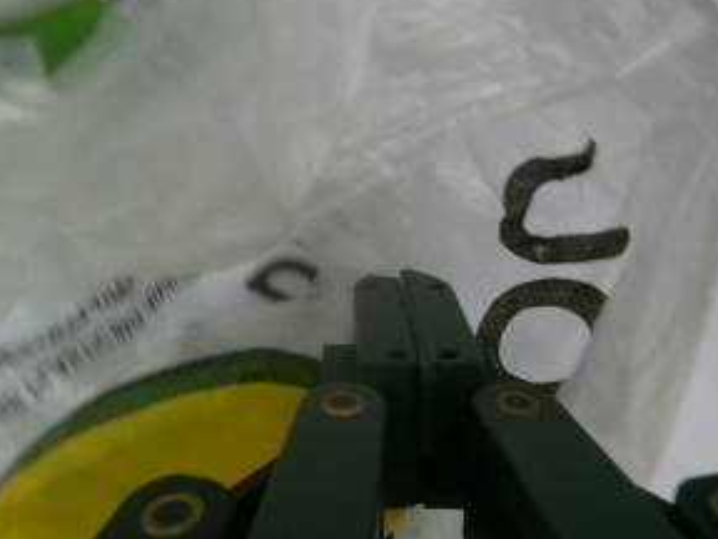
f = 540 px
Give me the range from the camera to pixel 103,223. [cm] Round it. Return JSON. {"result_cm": 11}
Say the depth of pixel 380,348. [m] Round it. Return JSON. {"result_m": 0.08}
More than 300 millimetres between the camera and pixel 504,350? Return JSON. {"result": false}
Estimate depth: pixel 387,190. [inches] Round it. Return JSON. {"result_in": 5}
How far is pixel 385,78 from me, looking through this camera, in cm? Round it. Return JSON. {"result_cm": 15}
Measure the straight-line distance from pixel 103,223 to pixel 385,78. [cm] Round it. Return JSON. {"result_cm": 9}
